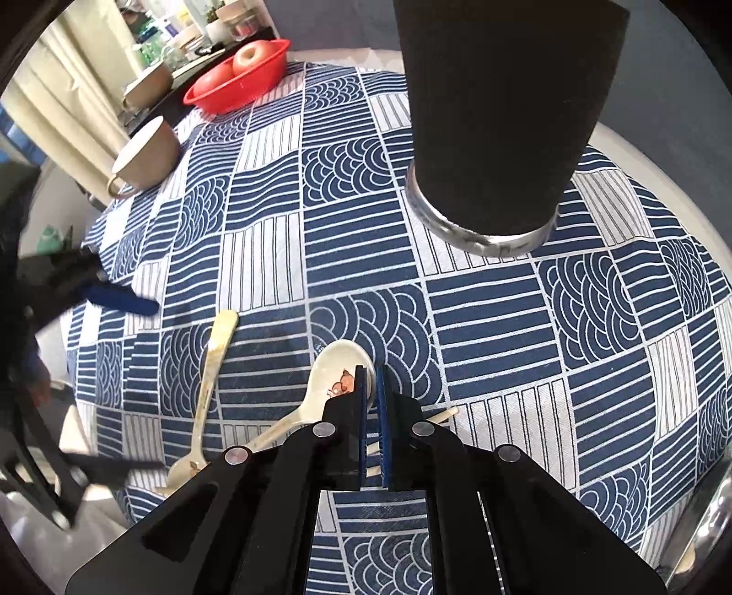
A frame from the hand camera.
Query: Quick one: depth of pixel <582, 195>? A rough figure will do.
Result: 16 cm
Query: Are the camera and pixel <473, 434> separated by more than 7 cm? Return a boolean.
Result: True
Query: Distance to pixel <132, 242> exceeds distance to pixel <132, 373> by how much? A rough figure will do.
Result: 6 cm
